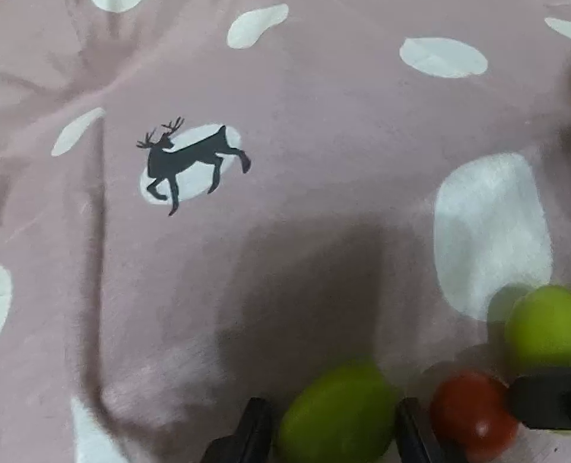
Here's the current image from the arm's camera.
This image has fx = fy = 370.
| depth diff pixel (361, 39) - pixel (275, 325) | 15 centimetres |
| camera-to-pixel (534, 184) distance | 13 centimetres |
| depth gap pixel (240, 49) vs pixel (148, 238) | 12 centimetres |
